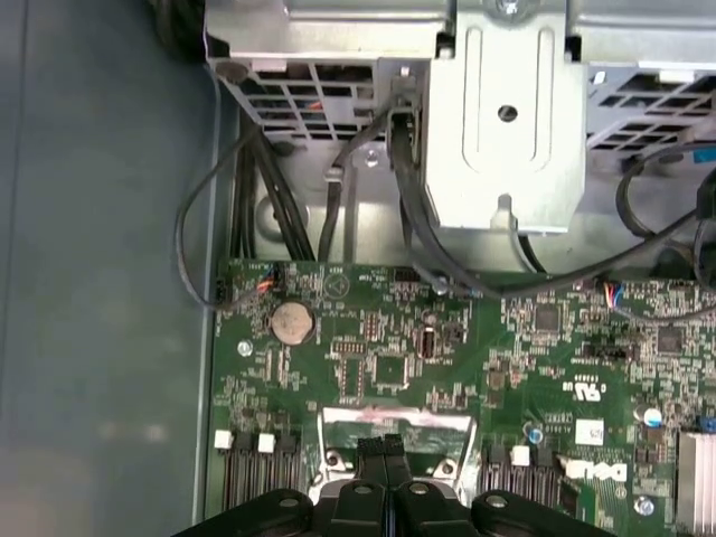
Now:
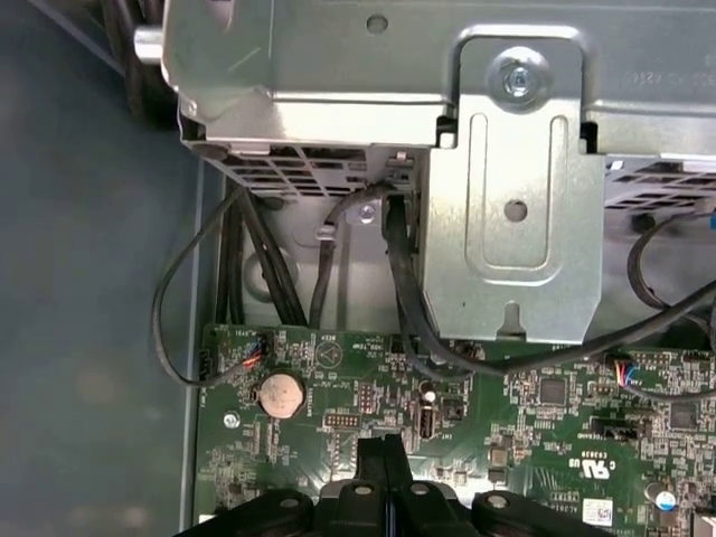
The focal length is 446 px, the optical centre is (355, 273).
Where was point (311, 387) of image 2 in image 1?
[320, 316]
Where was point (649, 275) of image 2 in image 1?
[637, 211]
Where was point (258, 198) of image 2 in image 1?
[270, 143]
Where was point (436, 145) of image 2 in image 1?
[436, 57]
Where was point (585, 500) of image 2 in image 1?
[578, 421]
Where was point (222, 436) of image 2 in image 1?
[235, 364]
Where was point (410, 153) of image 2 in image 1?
[412, 69]
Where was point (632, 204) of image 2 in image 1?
[620, 140]
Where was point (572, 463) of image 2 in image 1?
[565, 387]
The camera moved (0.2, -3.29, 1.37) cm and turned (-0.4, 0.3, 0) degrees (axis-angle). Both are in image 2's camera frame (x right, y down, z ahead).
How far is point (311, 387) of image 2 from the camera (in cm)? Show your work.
Same point in image 1: (320, 316)
Lens distortion: small
With the camera's turn undone = (320, 316) rotated by (0.4, -0.3, 0) degrees = (318, 313)
Parallax in y = 313 - 387 = -74 px
Pixels from centre = 313 - 273 = 40 px
Depth = (focal length * move down - pixels from centre * move ahead) / parallax = (446 * (-3.29) - 40 * 1.37) / (-74) = (-1467.34 - 54.8) / (-74) = -1522.14 / (-74) = 20.6 cm
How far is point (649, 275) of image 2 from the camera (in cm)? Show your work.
Same point in image 1: (637, 211)
Lens distortion: small
With the camera's turn undone = (637, 211) rotated by (0.4, -0.3, 0) degrees = (634, 208)
Parallax in y = 208 - 275 = -67 px
Pixels from centre = 208 - 273 = -65 px
Depth = (focal length * move down - pixels from centre * move ahead) / parallax = (446 * (-3.29) - (-65) * 1.37) / (-67) = (-1467.34 - (-89.05)) / (-67) = -1378.29 / (-67) = 20.6 cm
